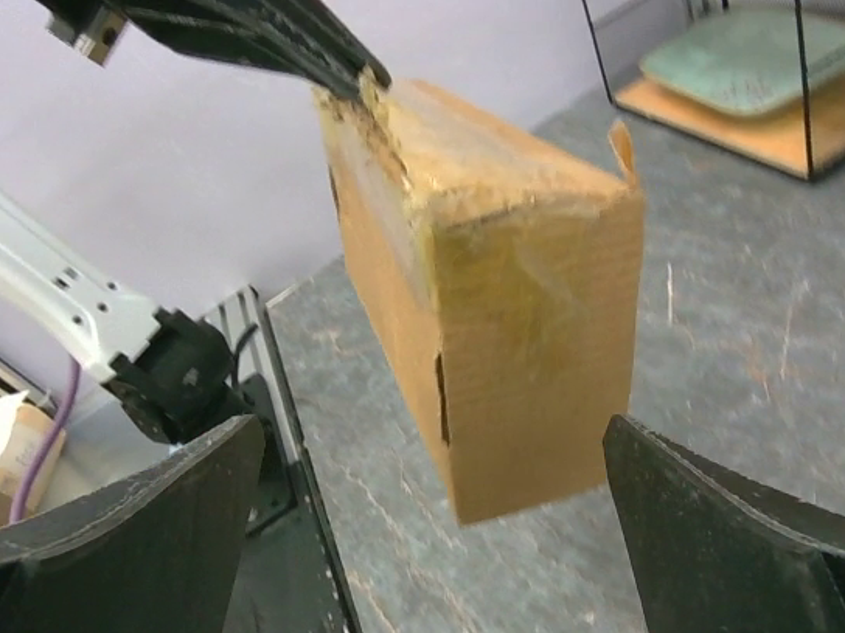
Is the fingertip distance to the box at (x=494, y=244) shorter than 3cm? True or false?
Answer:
False
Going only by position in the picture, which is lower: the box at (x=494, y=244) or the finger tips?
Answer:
The finger tips
